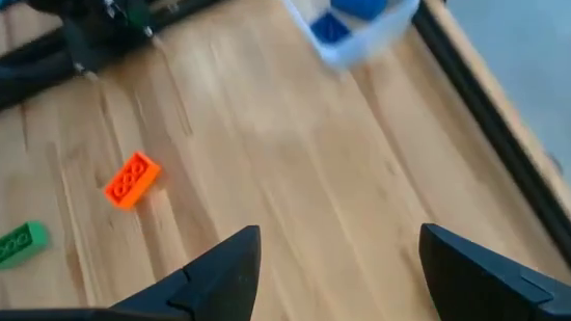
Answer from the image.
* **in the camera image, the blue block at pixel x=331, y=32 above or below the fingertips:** above
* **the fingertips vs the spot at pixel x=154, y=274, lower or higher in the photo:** higher
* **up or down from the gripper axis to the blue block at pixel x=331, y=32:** up
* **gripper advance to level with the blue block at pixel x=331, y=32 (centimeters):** 36
